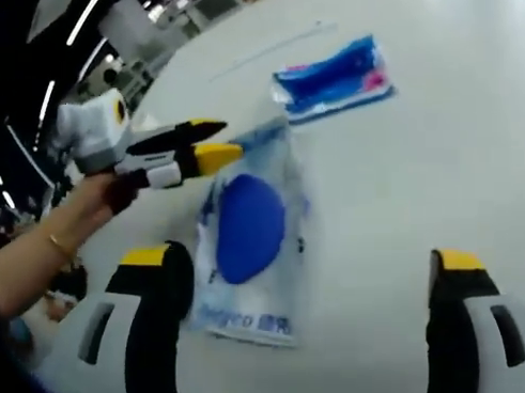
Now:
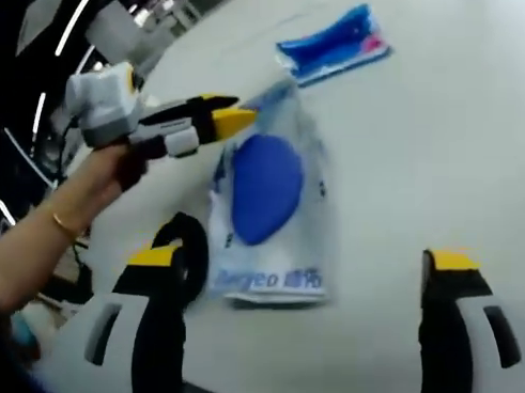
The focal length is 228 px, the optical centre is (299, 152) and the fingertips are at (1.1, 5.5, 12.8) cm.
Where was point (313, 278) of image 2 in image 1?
[284, 325]
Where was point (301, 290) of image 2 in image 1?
[272, 335]
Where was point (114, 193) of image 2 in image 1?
[106, 217]
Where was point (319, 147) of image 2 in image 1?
[302, 201]
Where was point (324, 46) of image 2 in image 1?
[324, 79]
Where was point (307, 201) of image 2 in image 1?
[285, 254]
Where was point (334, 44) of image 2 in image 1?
[334, 77]
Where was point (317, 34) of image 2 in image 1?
[316, 65]
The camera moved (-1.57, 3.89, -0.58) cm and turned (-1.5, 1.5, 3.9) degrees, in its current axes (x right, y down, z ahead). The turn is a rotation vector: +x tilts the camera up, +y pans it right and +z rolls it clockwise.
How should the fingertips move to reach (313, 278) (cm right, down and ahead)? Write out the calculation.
In image 1: (284, 325)
Lens distortion: too large to triangulate
Depth by eye ≈ 13.9 cm
Right of the camera ≈ 1.0 cm
Down from the camera ≈ 8.7 cm
From the fingertips = (right, down, depth) - fingertips = (1.0, 8.7, 13.9) - (1.1, 5.5, 12.8) = (-0.1, 3.2, 1.1) cm
Between the fingers? no
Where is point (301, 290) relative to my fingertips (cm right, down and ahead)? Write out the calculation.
In image 1: (272, 335)
Lens distortion: too large to triangulate
Depth by eye ≈ 13.6 cm
Right of the camera ≈ 0.1 cm
Down from the camera ≈ 9.6 cm
From the fingertips = (right, down, depth) - fingertips = (0.1, 9.6, 13.6) - (1.1, 5.5, 12.8) = (-1.0, 4.1, 0.8) cm
Between the fingers? no
